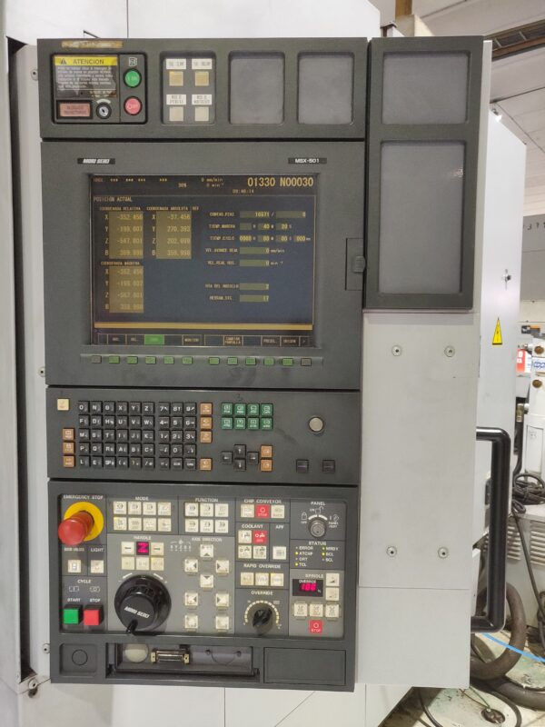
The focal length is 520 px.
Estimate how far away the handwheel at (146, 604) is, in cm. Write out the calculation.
Edges: (142, 575), (142, 632)
True size: about 7.3 cm
Apparent size = 632 - 575 = 57 px
Distance from the camera = focal length * true size / apparent size = 520 * 7.3 / 57 = 66.6 cm
